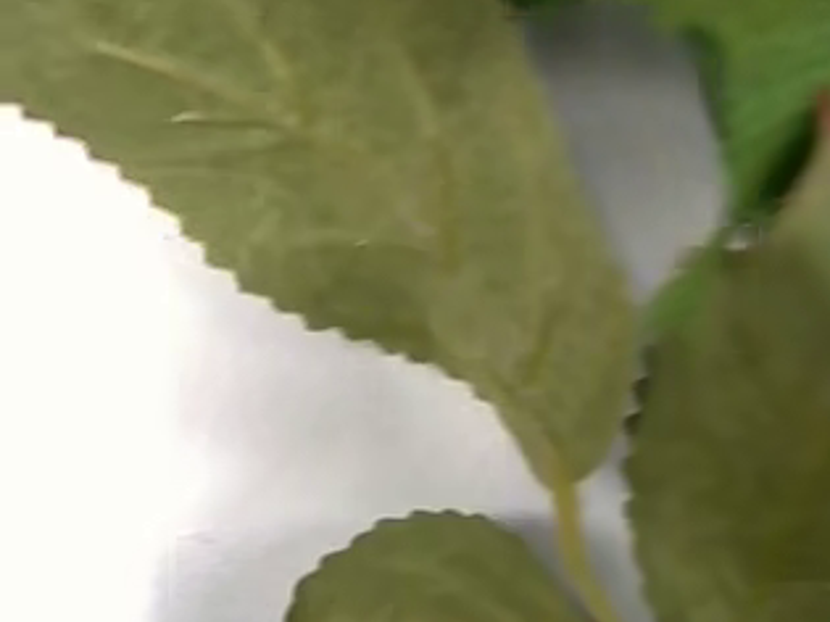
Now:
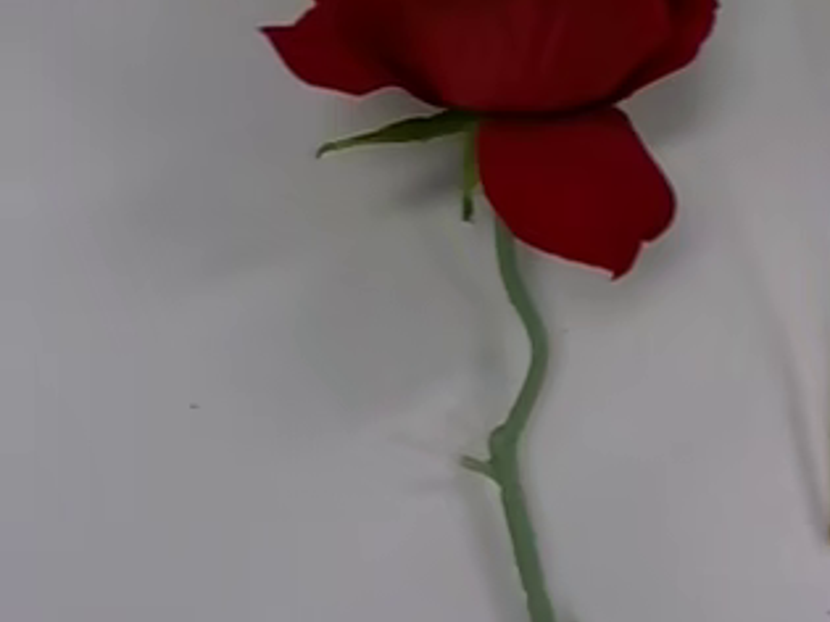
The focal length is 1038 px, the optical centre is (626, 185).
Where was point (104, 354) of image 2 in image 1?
out of view
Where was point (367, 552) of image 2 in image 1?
out of view
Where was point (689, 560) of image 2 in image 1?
out of view
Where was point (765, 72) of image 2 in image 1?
out of view
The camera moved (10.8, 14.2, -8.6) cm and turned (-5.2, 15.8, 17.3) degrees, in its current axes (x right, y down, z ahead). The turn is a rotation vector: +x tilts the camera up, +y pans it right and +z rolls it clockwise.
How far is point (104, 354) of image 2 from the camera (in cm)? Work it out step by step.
In image 1: out of view, so can't triangulate
Depth ≈ 21.8 cm
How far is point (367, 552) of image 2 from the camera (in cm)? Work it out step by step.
In image 1: out of view, so can't triangulate
Depth ≈ 24.1 cm
